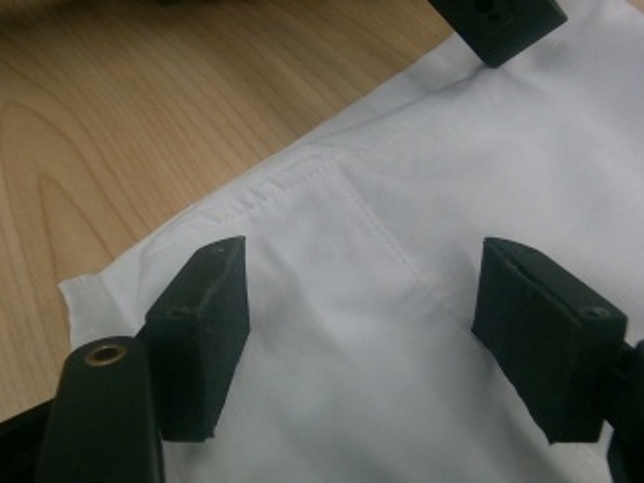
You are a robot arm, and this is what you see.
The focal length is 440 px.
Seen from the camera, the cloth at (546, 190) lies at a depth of 124 mm.
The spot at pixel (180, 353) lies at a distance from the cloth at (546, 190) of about 108 mm.
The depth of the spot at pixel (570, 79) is 146 mm.
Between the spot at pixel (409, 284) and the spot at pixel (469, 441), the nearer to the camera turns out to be the spot at pixel (469, 441).
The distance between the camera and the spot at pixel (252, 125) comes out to 142 mm.
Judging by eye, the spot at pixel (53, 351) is 105 mm from the camera.
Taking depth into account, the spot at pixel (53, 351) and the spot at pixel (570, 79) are 174 mm apart.
